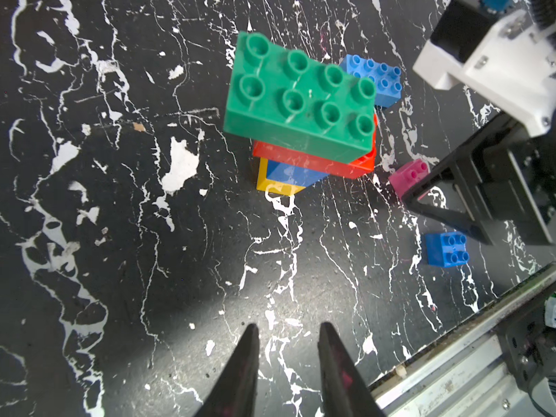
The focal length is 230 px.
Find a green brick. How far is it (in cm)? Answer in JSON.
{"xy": [299, 105], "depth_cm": 9.0}
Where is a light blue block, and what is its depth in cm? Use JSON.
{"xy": [385, 75], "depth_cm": 24.1}
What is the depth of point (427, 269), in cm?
24.9
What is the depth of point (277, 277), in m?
0.197
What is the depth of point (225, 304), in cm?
18.2
